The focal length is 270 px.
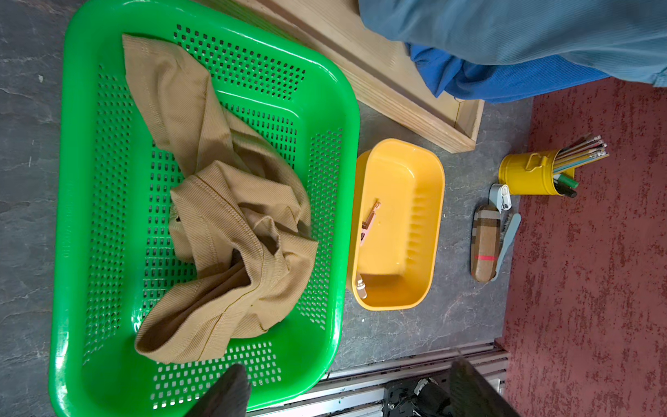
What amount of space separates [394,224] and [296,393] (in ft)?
0.971

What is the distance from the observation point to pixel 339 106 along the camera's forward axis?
1.138 feet

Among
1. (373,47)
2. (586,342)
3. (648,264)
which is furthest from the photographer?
(586,342)

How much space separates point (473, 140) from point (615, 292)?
0.427m

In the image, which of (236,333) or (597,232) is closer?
(236,333)

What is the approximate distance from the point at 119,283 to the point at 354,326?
33.8 centimetres

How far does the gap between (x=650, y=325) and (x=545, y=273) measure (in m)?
0.191

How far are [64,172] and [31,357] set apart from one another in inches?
8.27

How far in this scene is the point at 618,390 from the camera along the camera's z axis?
0.503 m

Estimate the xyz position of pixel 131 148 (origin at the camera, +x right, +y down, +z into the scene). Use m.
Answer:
(-0.218, -0.060, 0.314)

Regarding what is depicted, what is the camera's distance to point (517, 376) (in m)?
0.668

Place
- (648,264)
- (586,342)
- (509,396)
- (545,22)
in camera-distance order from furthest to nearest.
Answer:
1. (509,396)
2. (586,342)
3. (648,264)
4. (545,22)

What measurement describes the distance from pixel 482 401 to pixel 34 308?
16.34 inches

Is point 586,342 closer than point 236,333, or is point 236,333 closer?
point 236,333

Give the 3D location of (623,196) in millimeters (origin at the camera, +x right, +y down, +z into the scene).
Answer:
(609, -24, 542)

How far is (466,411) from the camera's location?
7.9 centimetres

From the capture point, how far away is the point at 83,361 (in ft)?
0.807

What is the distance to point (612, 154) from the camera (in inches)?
22.35

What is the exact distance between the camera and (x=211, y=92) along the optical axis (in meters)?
0.318

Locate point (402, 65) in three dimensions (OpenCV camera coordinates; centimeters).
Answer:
(12.3, -23.5, 48.6)

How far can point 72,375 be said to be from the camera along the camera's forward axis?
234 millimetres

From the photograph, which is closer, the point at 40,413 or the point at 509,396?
the point at 40,413

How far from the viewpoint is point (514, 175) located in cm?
60.2
